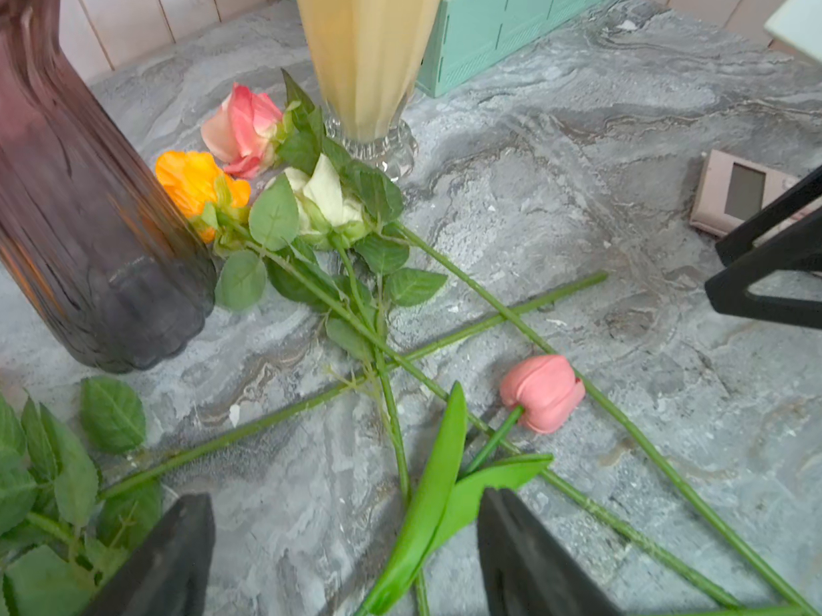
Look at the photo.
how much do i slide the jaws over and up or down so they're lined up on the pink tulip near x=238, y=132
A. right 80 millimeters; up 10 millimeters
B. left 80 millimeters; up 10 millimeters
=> B
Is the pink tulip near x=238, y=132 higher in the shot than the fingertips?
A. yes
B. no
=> A
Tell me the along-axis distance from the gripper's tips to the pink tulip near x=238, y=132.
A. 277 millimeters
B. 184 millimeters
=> A
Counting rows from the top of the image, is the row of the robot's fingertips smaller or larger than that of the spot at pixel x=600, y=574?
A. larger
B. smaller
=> B
